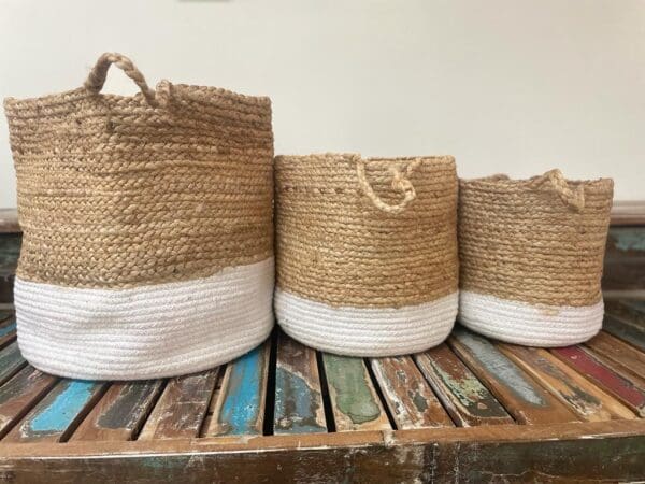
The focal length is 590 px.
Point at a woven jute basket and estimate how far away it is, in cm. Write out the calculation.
Pixel: (367, 253)
Edge pixels: (349, 154), (384, 354)
Apparent size = sqrt((384 - 349)**2 + (354 - 154)**2) = 203 px
Real size ~ 25.8 cm
Distance = focal length * real size / apparent size = 590 * 25.8 / 203 = 75.0 cm
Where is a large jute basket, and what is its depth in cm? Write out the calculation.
Pixel: (143, 228)
Edge pixels: (137, 376), (140, 73)
Apparent size = sqrt((140 - 137)**2 + (376 - 73)**2) = 303 px
Real size ~ 34.9 cm
Distance = focal length * real size / apparent size = 590 * 34.9 / 303 = 68.0 cm
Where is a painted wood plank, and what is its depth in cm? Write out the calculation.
Pixel: (567, 384)
Edge pixels: (500, 343), (634, 417)
Apparent size = sqrt((634 - 500)**2 + (417 - 343)**2) = 153 px
Real size ~ 17.8 cm
Distance = focal length * real size / apparent size = 590 * 17.8 / 153 = 68.6 cm
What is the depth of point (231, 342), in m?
0.738
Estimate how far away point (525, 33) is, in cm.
101.9
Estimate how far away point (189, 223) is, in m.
0.689
